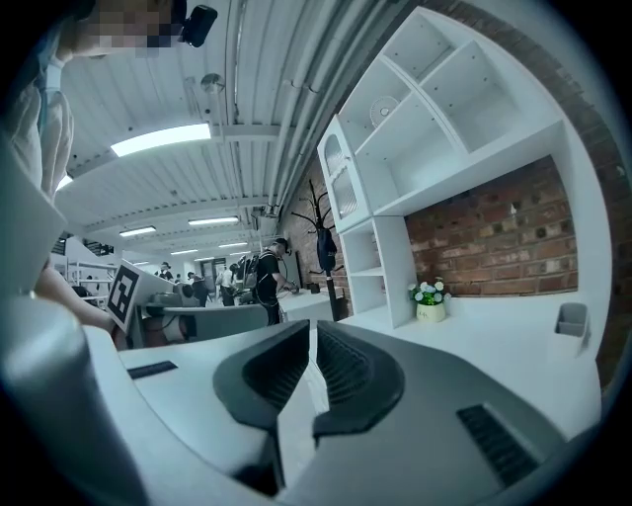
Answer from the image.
Tell me the distance between the camera and pixel (390,155).
a: 0.96 m
b: 0.66 m
c: 1.40 m
d: 2.04 m
b
Tell me the distance between the camera and pixel (181,259).
a: 1.61 m
b: 3.17 m
b
Tell me the distance between the camera and pixel (440,307).
a: 0.27 m
b: 0.14 m
c: 0.92 m
d: 0.50 m
d
Tell me the distance between the camera and pixel (244,207).
a: 3.25 m
b: 1.82 m
a
Tell me the distance between the camera and pixel (222,170).
a: 1.17 m
b: 3.87 m
c: 2.13 m
d: 0.64 m
c
Tell me the distance between the camera and pixel (185,272).
a: 3.16 m
b: 5.66 m
a
